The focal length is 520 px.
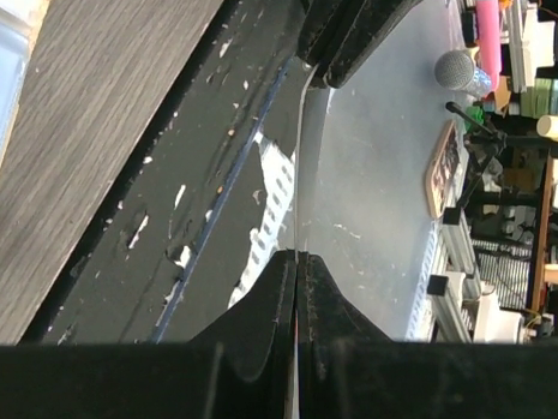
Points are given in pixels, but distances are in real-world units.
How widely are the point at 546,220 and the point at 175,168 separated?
9.534 feet

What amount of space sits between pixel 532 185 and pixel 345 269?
125.59 inches

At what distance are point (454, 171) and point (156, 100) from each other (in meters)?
0.599

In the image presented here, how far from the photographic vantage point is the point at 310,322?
88 mm

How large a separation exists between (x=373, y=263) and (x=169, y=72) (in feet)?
1.066

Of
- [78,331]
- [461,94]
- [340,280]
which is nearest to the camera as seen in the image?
[78,331]

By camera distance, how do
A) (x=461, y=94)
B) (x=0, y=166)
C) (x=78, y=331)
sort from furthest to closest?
(x=461, y=94) > (x=78, y=331) > (x=0, y=166)

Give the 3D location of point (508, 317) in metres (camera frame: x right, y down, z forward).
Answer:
(0.410, 0.193, 0.913)

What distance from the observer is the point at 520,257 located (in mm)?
3281

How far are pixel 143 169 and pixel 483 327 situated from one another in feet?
2.607

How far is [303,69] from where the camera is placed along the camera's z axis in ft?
1.231

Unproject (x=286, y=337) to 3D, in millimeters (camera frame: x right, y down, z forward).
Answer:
(1, 20, 80)

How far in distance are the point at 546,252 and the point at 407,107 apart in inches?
99.65

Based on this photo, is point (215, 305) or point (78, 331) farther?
point (215, 305)

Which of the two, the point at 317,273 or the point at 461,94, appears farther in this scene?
the point at 461,94

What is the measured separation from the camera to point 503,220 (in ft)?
11.047

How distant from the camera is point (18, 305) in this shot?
207mm

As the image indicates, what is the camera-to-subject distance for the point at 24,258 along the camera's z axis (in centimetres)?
20.8

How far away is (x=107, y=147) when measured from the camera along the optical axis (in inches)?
9.38

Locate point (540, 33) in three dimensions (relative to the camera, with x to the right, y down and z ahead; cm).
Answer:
(66.7, -45.0, 127.2)

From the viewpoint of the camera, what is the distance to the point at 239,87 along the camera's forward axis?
12.56 inches

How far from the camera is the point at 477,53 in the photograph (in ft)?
2.788

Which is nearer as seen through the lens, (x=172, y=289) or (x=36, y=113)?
(x=36, y=113)
